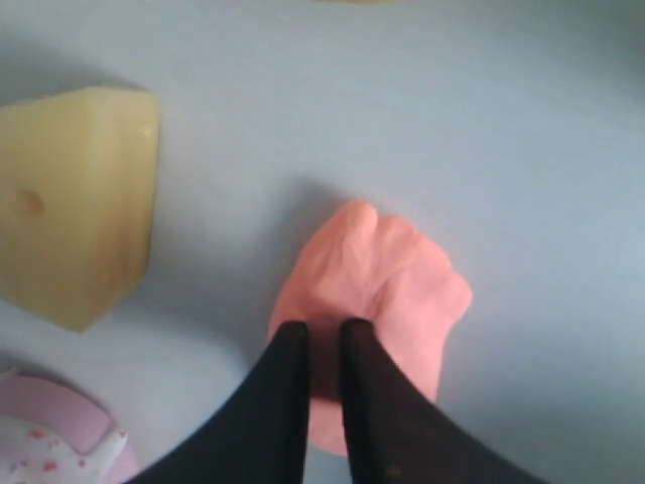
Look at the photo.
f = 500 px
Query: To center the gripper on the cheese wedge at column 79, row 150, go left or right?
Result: left
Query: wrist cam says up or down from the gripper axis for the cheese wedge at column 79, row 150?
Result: up
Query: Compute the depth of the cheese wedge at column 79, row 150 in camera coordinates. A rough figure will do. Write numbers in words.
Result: one hundred five millimetres
